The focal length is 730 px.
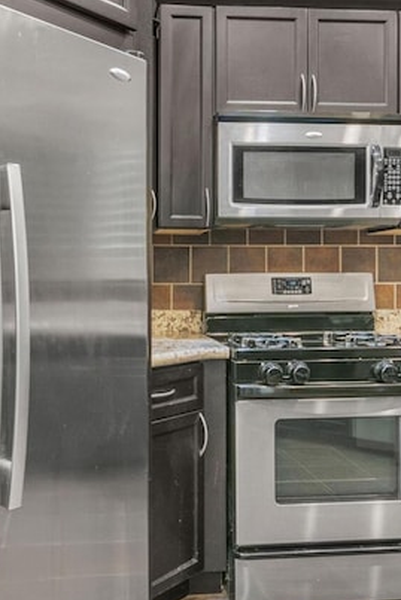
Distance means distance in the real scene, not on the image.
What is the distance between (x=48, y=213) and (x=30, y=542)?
747 millimetres

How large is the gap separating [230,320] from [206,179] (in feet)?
2.16

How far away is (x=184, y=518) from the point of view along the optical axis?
2.61 meters

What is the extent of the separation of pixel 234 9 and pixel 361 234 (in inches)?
45.9

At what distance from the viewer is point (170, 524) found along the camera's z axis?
255cm

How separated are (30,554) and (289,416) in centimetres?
122

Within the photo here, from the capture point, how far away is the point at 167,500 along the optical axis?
2517 mm

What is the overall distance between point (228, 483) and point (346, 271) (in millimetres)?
1230

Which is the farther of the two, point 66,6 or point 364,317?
point 364,317

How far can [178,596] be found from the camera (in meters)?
2.70

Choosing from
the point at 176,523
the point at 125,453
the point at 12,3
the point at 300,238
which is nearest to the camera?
the point at 12,3

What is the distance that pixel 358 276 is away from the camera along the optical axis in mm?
3430

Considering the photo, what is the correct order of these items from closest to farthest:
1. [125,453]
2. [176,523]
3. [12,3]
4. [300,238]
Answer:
[12,3] < [125,453] < [176,523] < [300,238]

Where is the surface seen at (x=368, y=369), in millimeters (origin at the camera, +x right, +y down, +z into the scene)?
(598, 245, 2695)

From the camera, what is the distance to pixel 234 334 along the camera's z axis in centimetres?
321

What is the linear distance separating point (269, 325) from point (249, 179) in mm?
697

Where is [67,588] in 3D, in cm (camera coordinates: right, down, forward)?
(-32, 69, 178)

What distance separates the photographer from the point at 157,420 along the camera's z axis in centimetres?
243

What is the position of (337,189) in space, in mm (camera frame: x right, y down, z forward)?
(554, -454, 3012)

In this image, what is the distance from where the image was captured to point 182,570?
261 centimetres

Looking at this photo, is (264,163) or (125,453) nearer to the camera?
(125,453)

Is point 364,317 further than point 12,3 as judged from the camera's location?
Yes

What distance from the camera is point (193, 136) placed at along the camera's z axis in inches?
116
